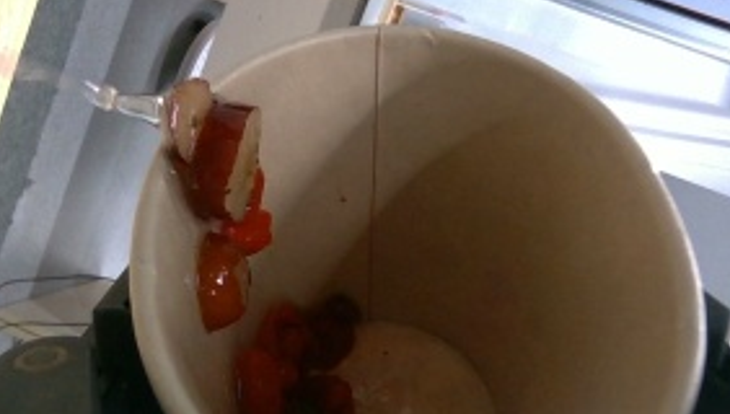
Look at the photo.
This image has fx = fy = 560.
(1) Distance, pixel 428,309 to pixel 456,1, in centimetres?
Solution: They're about 137.4 centimetres apart.
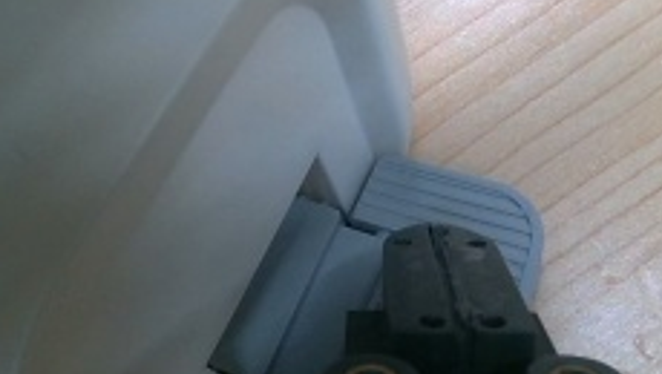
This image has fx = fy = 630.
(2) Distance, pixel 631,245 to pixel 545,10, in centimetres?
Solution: They're about 6.9 centimetres apart.
